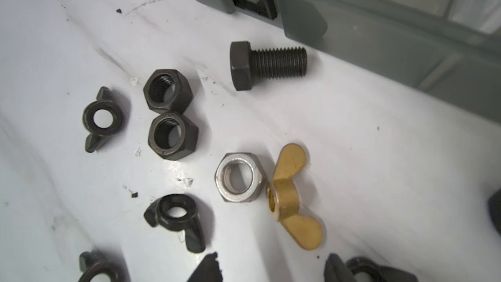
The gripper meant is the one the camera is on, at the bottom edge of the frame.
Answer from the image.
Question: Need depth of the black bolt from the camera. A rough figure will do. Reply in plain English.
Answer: Measured from the camera, the black bolt is 12 cm away.

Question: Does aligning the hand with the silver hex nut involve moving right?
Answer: no

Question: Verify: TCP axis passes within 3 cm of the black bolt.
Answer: no

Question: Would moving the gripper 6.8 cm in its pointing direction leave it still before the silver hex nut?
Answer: no

